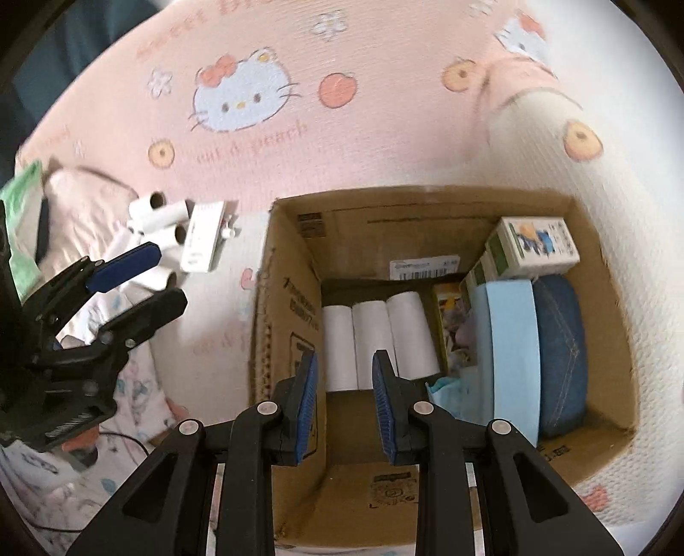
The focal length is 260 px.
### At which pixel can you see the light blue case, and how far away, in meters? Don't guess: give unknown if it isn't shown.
(513,342), 0.167 m

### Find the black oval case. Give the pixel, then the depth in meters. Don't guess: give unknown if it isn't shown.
unknown

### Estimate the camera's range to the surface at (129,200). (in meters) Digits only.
0.437

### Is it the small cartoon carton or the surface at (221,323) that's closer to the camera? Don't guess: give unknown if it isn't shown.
small cartoon carton

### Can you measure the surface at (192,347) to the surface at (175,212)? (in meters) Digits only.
0.253

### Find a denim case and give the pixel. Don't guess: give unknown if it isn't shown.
(560,342)

